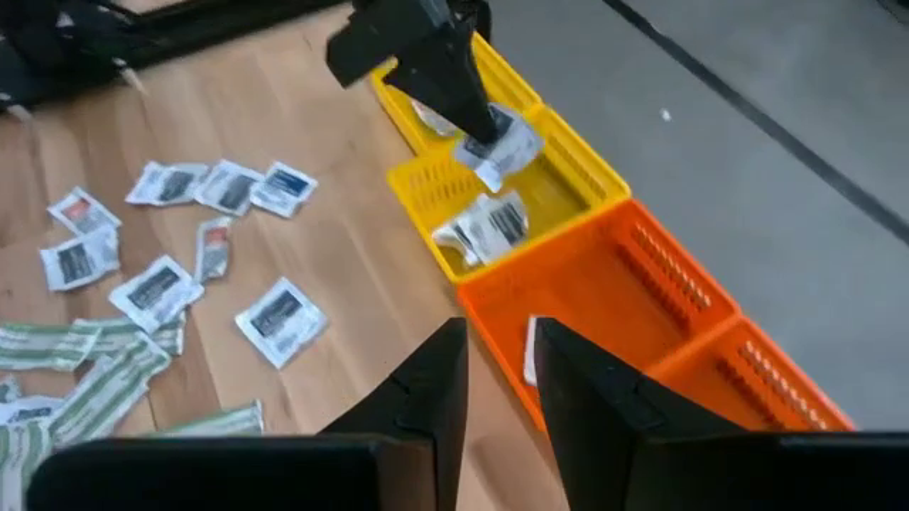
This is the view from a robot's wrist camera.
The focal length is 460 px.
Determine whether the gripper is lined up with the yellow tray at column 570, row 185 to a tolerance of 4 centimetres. Nope
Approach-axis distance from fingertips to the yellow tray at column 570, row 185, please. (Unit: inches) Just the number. 12
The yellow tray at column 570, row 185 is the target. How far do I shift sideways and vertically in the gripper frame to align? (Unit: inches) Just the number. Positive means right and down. 3, 1
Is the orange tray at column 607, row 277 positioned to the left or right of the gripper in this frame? right
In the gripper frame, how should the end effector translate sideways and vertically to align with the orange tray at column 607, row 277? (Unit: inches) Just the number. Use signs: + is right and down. 4, 4
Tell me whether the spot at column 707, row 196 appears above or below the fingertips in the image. Above
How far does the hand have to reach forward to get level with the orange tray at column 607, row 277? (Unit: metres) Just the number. 0.24
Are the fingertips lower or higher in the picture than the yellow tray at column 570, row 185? Lower
